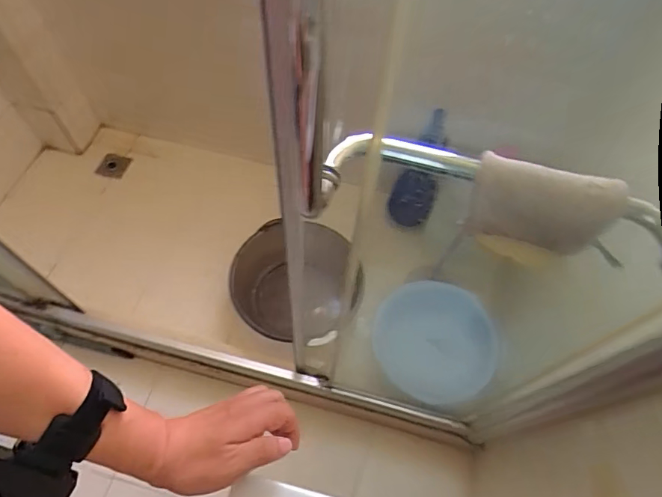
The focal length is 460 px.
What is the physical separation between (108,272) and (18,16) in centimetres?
79.0

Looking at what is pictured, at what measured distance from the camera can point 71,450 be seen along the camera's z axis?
33.6 centimetres

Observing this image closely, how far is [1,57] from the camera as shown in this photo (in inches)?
53.92

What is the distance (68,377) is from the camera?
0.331 m

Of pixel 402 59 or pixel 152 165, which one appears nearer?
pixel 402 59

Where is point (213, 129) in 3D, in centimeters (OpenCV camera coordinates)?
(-42.1, -42.4, 163.6)

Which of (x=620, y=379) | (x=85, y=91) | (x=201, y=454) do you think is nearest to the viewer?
(x=201, y=454)

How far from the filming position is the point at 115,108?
5.301 ft

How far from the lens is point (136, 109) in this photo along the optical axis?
5.282ft

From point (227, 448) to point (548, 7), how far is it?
3.008 feet

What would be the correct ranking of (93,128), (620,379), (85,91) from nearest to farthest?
(620,379), (85,91), (93,128)

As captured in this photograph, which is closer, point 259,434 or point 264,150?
point 259,434

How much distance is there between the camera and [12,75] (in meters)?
1.439

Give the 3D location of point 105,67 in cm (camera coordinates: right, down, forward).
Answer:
(-71.5, -57.2, 144.6)

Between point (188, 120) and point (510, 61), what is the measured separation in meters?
1.109

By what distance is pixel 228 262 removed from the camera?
1.523 metres

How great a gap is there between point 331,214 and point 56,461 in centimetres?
102.6

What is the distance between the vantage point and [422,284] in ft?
4.519

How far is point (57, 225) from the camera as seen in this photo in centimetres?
159.7

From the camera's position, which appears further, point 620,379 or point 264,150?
point 264,150

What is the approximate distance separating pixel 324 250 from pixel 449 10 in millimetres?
719

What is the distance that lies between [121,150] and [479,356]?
1.462 meters

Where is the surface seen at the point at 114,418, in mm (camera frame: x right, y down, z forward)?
(-167, 131, 352)
